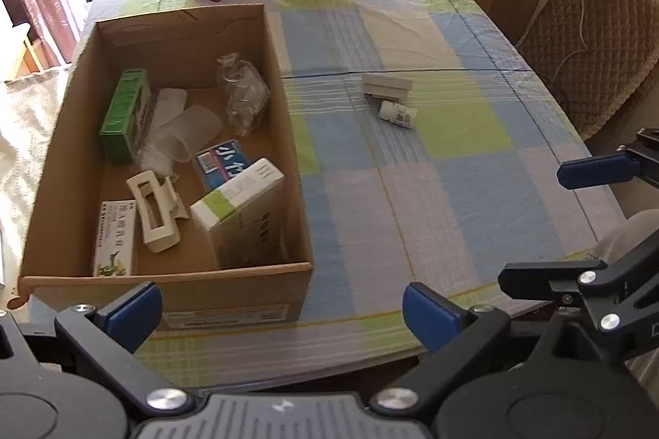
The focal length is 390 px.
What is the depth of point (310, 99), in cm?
52.5
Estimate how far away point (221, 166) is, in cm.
41.6
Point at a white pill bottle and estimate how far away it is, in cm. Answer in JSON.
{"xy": [396, 114], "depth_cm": 48.9}
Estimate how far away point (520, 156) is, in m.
0.486
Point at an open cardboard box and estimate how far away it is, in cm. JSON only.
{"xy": [233, 295], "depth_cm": 27.4}
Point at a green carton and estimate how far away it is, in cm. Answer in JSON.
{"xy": [125, 115], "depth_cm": 42.1}
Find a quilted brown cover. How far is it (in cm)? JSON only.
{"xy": [597, 39], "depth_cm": 73.4}
